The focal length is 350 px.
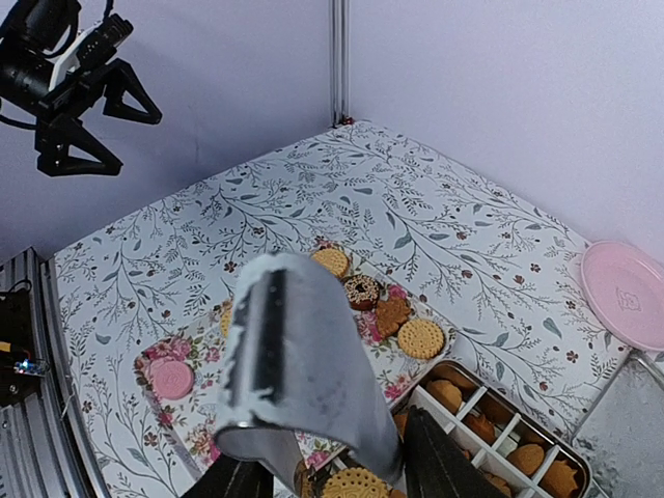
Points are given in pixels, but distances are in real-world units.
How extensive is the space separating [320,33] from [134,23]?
1.273 ft

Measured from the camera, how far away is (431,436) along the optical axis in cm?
7.5

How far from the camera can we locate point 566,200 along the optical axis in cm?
49.2

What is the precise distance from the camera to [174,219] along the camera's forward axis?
524mm

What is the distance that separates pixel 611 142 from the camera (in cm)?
39.0

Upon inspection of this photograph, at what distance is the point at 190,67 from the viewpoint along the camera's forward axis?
0.537 meters

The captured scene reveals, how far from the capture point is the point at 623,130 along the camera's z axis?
36.6 cm

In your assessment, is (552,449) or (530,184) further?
(530,184)

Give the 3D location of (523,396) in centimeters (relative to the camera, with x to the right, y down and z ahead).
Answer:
(19.5, 15.3, 30.5)

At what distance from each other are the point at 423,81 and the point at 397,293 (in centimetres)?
43.5

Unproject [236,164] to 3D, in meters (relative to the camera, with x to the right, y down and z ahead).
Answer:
(-0.206, -0.175, 0.718)

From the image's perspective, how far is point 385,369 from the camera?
13.25 inches

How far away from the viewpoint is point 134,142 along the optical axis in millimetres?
542

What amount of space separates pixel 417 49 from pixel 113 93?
521 mm

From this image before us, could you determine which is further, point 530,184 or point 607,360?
point 530,184

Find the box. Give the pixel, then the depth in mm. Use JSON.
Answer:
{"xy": [565, 482], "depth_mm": 203}

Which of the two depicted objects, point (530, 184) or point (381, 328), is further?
point (530, 184)

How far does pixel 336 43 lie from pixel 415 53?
198 millimetres
